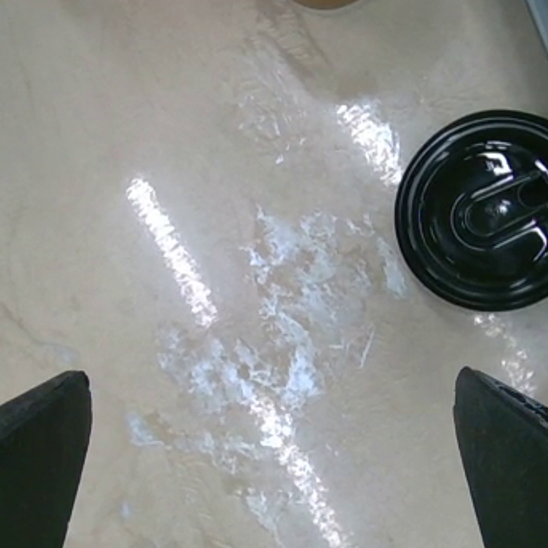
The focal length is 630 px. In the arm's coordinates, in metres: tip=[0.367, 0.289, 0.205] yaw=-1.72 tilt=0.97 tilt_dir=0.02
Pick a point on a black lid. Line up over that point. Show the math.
Black lid: pixel (499, 202)
Spot straight below the gripper: (360, 369)
Gap right in the image ~ 0.069 m
Gap up in the image ~ 0.079 m
Image right, in the arm's axes = (cos(yaw), sin(yaw)) = (cos(-1.72), sin(-1.72)) = (-0.149, -0.989)
Image up, in the arm's axes = (-sin(yaw), cos(yaw)) = (0.989, -0.149)
Move = gap right * image right + gap up * image up = 0.069 * (-0.149, -0.989) + 0.079 * (0.989, -0.149) = (0.068, -0.080) m
Goal = tip + move = (0.367, 0.289) + (0.068, -0.080) = (0.435, 0.209) m
Distance to move = sqrt(0.068**2 + (-0.080)**2) = 0.105 m
Lined up already (within 0.02 m)? 0.105 >= 0.02, so no
